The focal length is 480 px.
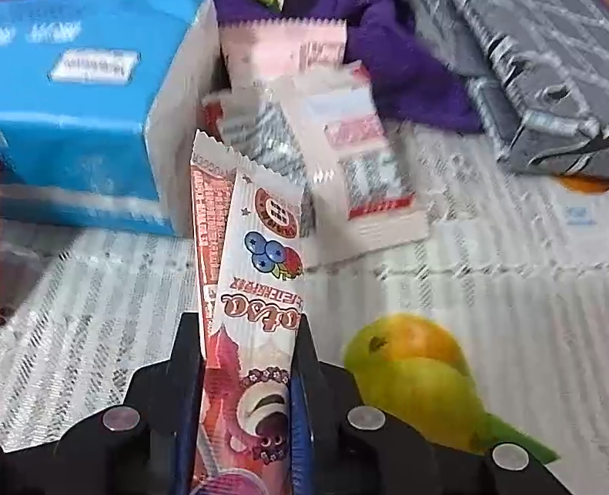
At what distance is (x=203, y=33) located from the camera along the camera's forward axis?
0.507ft

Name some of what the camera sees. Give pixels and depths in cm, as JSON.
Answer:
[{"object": "folded grey checked cloth", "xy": [565, 23], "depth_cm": 24.1}, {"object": "blue tissue pack", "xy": [26, 100], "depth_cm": 11.7}]

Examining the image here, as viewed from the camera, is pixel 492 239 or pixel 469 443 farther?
pixel 492 239

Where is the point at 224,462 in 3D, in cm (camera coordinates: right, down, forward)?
(-1.5, 4.4, 8.8)

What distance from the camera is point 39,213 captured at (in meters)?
0.15

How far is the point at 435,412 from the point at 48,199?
0.463 ft

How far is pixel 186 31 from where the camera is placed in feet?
0.46

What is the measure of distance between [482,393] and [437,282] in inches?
1.64

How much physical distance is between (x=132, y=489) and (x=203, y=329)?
4.2 centimetres

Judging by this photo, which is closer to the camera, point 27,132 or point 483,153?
point 27,132

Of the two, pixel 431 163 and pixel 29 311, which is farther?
pixel 431 163

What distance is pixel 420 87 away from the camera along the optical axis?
197mm

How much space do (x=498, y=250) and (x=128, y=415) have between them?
0.459ft

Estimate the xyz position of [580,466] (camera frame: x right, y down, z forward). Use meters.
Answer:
(0.087, 0.069, 0.118)

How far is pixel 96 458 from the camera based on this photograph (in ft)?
0.21

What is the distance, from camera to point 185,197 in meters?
0.15

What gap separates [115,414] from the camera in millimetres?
75

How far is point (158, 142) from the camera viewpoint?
127mm
